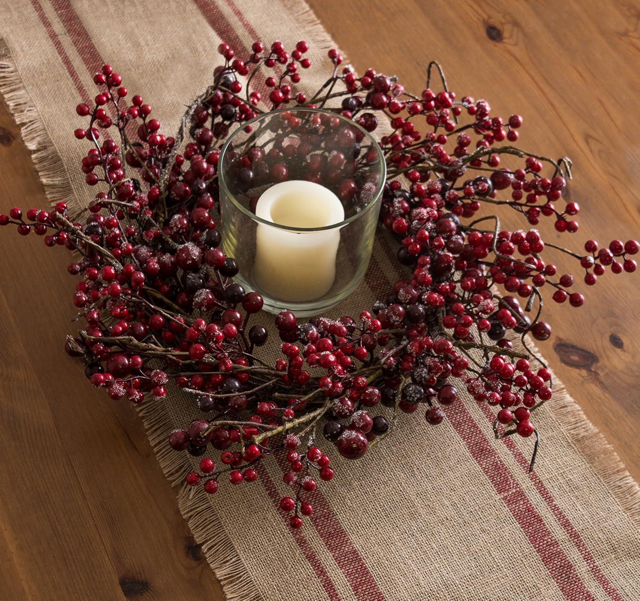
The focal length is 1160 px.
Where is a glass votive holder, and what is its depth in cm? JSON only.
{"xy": [301, 206], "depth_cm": 85.9}
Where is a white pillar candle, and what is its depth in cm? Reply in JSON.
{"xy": [294, 249], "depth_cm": 81.7}
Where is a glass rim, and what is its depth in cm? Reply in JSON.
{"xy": [304, 229], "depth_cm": 79.1}
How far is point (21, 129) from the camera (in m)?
0.971
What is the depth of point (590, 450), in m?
0.843
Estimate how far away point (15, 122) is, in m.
0.978
